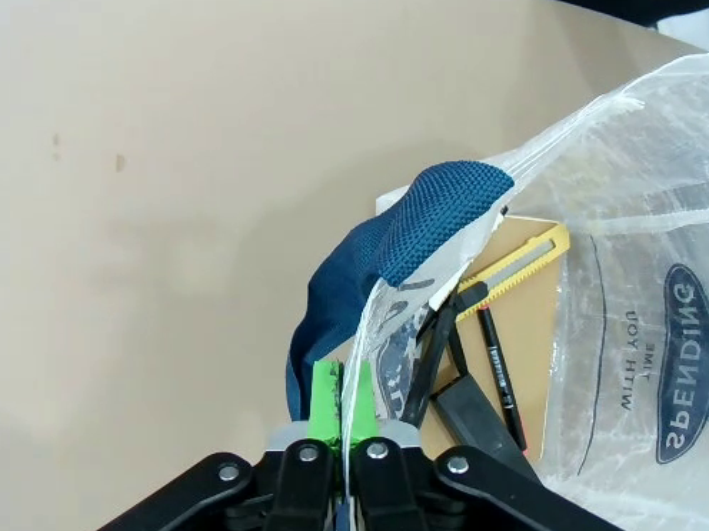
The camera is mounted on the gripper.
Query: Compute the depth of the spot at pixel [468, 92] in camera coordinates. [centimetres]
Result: 41.8 centimetres
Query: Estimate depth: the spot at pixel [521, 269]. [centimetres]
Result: 40.8 centimetres
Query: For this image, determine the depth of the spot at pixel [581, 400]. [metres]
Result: 0.397 metres
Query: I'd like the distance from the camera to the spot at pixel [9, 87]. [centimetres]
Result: 33.9 centimetres
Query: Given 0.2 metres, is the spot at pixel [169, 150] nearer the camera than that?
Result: nope
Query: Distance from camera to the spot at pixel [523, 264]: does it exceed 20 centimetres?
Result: yep
